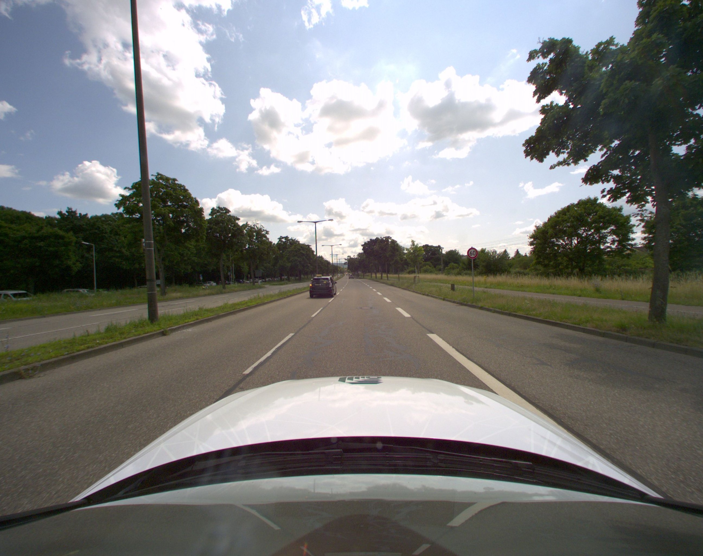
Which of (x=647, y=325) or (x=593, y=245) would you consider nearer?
(x=647, y=325)

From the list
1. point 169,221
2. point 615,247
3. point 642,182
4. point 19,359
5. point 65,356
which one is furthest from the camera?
point 615,247

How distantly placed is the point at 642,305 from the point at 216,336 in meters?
15.2

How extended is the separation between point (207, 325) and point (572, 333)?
1091 centimetres

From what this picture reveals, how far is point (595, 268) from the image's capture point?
35.5 metres

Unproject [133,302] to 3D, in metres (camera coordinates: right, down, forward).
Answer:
(-17.68, 2.04, 20.83)

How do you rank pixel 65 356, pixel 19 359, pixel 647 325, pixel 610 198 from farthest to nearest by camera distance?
pixel 610 198
pixel 647 325
pixel 65 356
pixel 19 359

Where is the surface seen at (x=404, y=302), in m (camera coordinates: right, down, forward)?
(2.82, 1.51, 15.52)

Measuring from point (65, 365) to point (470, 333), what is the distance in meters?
8.57

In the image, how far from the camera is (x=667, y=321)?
6338 millimetres

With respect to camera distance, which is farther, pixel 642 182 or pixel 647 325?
pixel 642 182

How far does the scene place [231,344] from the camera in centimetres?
609

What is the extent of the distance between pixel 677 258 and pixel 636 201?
3251cm

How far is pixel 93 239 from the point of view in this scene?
4264 centimetres

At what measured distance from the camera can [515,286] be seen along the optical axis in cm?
2095

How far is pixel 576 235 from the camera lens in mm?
33042

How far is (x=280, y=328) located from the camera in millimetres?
8002

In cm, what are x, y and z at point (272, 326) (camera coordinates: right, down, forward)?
(-267, 157, 834)

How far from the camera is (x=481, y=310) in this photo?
38.3ft

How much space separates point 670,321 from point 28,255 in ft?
189

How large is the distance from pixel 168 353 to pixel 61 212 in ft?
181

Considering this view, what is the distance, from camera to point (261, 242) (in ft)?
155

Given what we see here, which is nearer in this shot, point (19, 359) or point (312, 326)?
point (19, 359)
